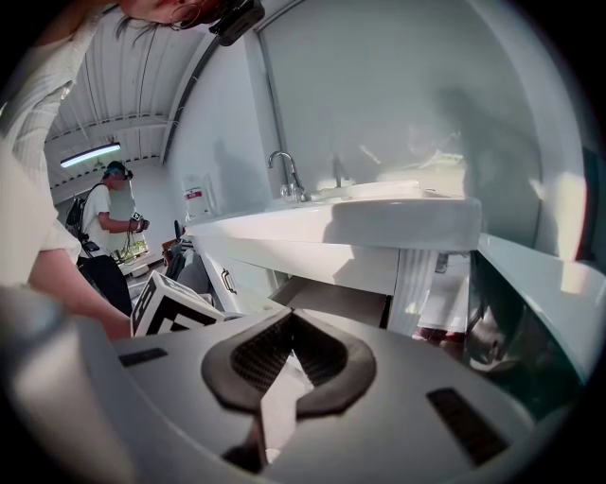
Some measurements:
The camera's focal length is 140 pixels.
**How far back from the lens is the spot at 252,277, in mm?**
424mm

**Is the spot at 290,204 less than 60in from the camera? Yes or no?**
yes

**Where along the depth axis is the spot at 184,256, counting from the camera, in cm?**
127cm

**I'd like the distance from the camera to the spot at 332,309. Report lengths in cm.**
32cm

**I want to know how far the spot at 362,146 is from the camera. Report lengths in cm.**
60cm

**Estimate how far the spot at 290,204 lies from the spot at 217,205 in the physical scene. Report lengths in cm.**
105cm

